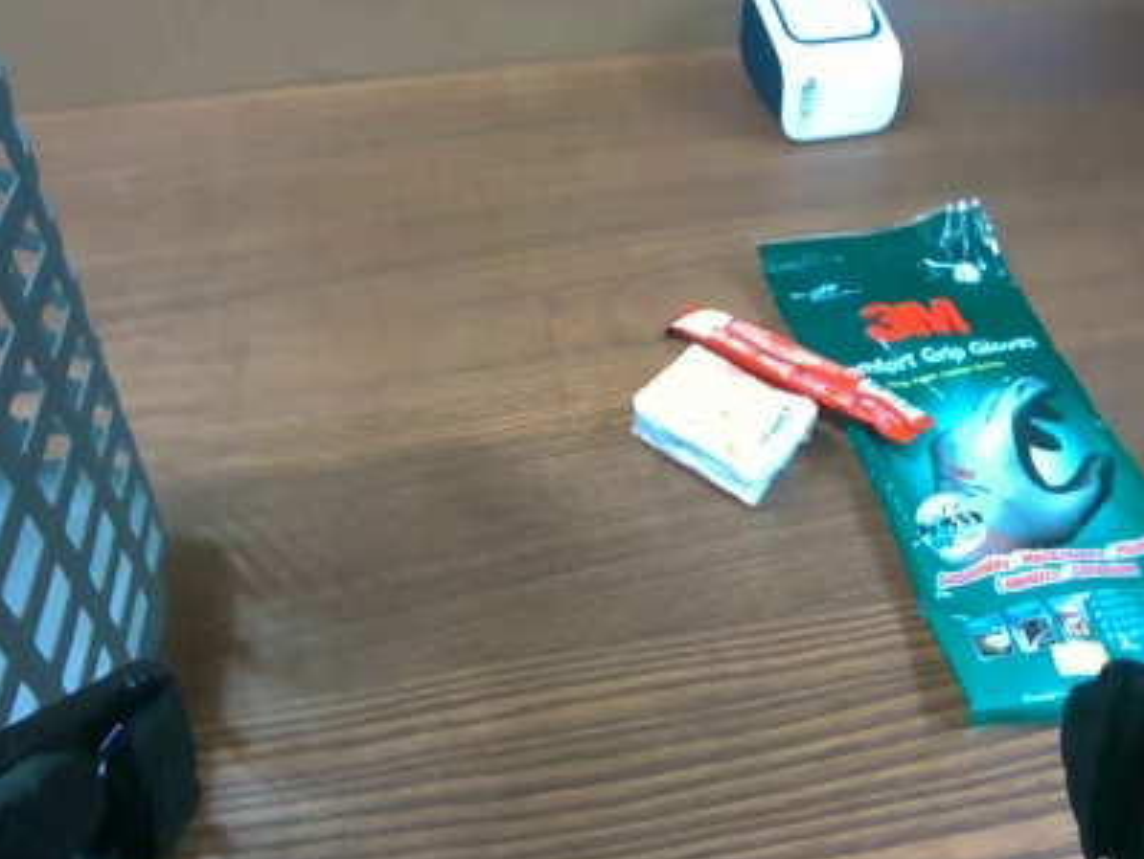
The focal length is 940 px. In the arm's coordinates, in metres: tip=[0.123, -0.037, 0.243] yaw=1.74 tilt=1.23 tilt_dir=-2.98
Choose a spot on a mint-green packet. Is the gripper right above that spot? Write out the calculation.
Mint-green packet: pixel (1064, 578)
Where the gripper would land: below the picture
Error right in the picture ≈ 0.181 m
Error up in the picture ≈ 0.171 m
Picture right, in the arm's axes = (cos(yaw), sin(yaw)) = (cos(1.74), sin(1.74)) = (-0.168, 0.986)
Picture up, in the arm's axes = (-sin(yaw), cos(yaw)) = (-0.986, -0.168)
Move = error right × picture right + error up × picture up = 0.181 × (-0.168, 0.986) + 0.171 × (-0.986, -0.168) = (-0.199, 0.150) m
Goal = tip + move = (0.123, -0.037) + (-0.199, 0.150) = (-0.076, 0.113) m
Length of the move = √((-0.199)² + 0.150²) = 0.249 m
Lined up (within 0.02 m)? 0.249 ≥ 0.02, so no
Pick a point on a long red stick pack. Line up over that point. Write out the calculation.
Long red stick pack: pixel (734, 337)
Where the gripper would land: below the picture
Error right in the picture ≈ 0.052 m
Error up in the picture ≈ 0.318 m
Picture right, in the arm's axes = (cos(yaw), sin(yaw)) = (cos(1.74), sin(1.74)) = (-0.168, 0.986)
Picture up, in the arm's axes = (-sin(yaw), cos(yaw)) = (-0.986, -0.168)
Move = error right × picture right + error up × picture up = 0.052 × (-0.168, 0.986) + 0.318 × (-0.986, -0.168) = (-0.322, -0.002) m
Goal = tip + move = (0.123, -0.037) + (-0.322, -0.002) = (-0.199, -0.039) m
Length of the move = √((-0.322)² + (-0.002)²) = 0.322 m
Lined up before moving (within 0.02 m)? 0.322 ≥ 0.02, so no
